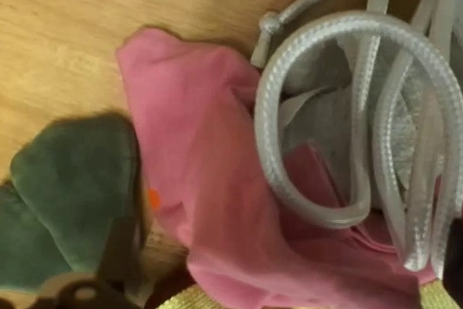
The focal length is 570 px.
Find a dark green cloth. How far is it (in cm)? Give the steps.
Position in the image: (48, 212)
Opposite edges: (2, 289), (122, 116)
Size in pixels = √((122 - 2)² + (289 - 116)²) = 211 px
Physical size ≈ 11.0 cm
Distance = focal length × physical size / size in pixels = 570 × 11.0 / 211 = 29.7 cm
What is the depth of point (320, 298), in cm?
17.6
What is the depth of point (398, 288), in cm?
17.2
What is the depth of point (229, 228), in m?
0.186
